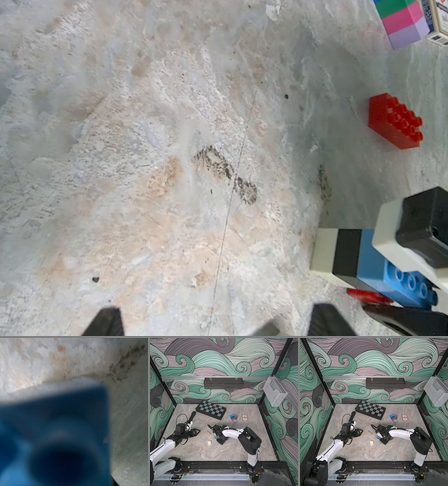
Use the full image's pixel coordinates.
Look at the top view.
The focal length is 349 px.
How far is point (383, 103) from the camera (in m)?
0.350
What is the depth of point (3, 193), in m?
0.156
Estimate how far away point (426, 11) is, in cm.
48.3
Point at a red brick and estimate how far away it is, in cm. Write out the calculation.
Pixel: (396, 120)
Endpoints: (383, 138), (406, 106)
Size in the image = sqrt((406 - 383)^2 + (138 - 106)^2) = 39 px
Physical size: about 3.8 cm
Depth = focal length * physical size / size in the image = 349 * 3.8 / 39 = 34.0 cm
